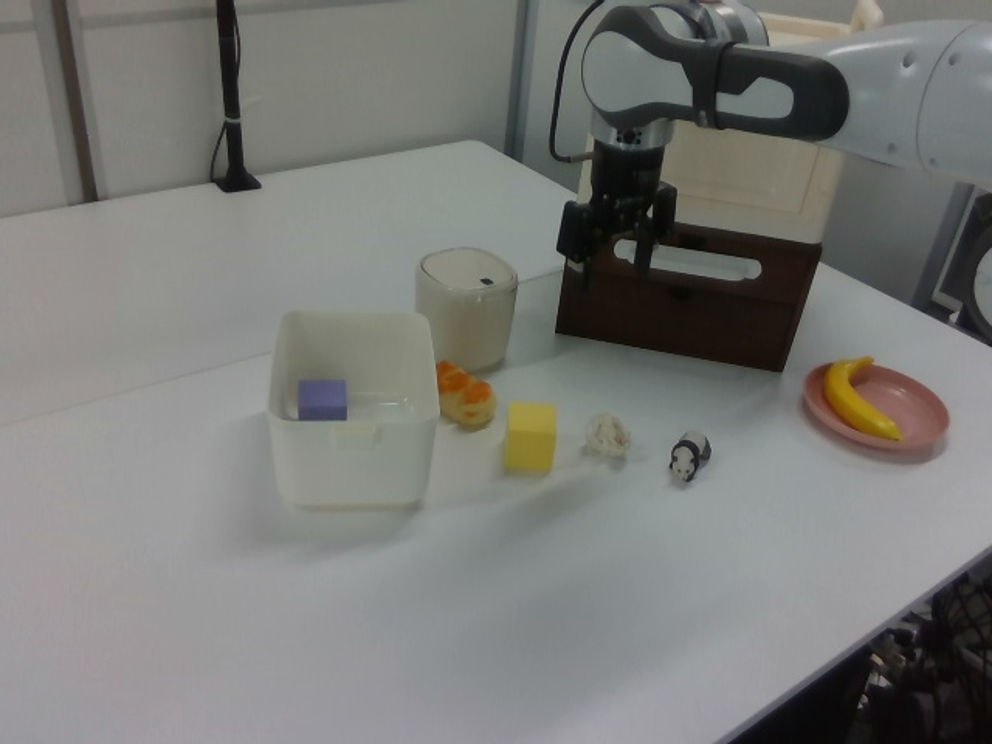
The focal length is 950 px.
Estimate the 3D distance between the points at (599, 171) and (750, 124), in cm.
27.2
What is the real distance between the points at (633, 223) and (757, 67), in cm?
33.5
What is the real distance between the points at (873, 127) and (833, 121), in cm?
2.8
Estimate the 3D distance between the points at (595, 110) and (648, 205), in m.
0.130
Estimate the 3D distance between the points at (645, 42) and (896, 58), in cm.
20.0
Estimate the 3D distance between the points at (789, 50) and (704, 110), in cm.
7.9
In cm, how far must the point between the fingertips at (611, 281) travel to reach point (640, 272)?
4.3
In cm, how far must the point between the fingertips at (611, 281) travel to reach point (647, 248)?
5.5
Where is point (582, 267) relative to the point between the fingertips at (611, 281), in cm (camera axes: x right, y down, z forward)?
-3.8, -1.1, -4.8
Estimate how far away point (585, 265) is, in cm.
102.9
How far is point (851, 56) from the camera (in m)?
0.677
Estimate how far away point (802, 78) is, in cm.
68.8
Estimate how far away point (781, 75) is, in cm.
69.8
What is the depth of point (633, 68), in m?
0.784
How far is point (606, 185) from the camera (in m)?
0.983
